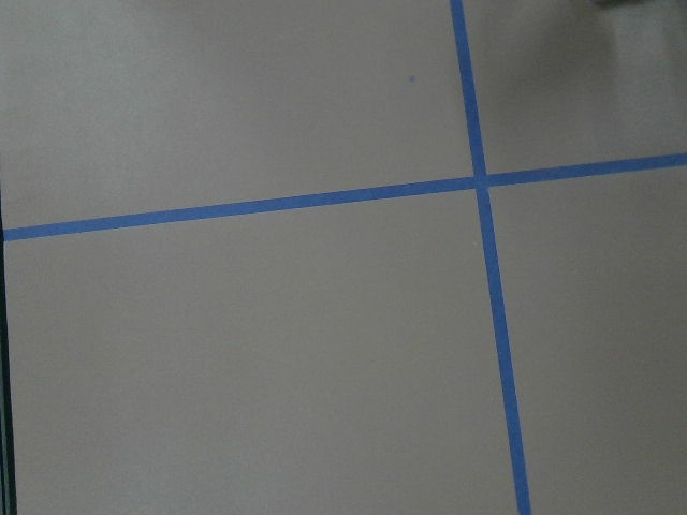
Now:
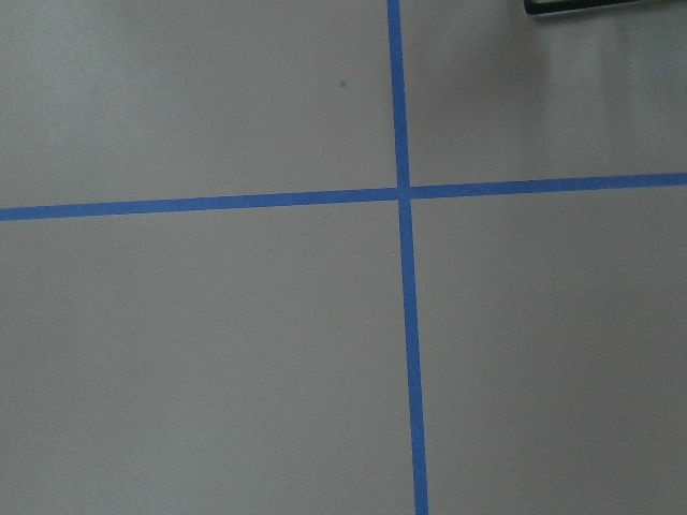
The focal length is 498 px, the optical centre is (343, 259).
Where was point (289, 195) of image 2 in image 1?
[366, 191]
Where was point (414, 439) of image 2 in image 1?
[509, 426]
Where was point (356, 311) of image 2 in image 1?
[442, 301]
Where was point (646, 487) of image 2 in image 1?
out of view
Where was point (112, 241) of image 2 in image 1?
[194, 246]
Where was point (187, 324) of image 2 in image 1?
[273, 323]
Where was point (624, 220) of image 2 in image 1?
out of view
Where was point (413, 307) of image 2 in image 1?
[498, 294]
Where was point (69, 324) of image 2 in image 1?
[156, 330]
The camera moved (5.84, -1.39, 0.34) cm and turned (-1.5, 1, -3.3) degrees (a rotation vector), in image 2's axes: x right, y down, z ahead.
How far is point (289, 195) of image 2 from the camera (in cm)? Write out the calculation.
Match in image 1: (366, 191)
Lens distortion: small
With the camera's turn undone = (366, 191) rotated by (1.5, -1, 3.3) degrees = (362, 179)
Disparity in x = 362 - 289 = 73 px
Pixels from centre = 362 - 343 = 19 px
Depth = (focal length * move right - pixels from centre * move ahead) / disparity = (498 * 5.84 - 19 * 0.34) / 73 = (2908.32 - 6.46) / 73 = 2901.86 / 73 = 39.8 cm
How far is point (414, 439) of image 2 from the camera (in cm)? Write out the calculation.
Match in image 1: (509, 426)
Lens distortion: small
With the camera's turn undone = (509, 426) rotated by (1.5, -1, 3.3) degrees = (489, 420)
Disparity in x = 489 - 414 = 75 px
Pixels from centre = 489 - 343 = 146 px
Depth = (focal length * move right - pixels from centre * move ahead) / disparity = (498 * 5.84 - 146 * 0.34) / 75 = (2908.32 - 49.64) / 75 = 2858.68 / 75 = 38.1 cm
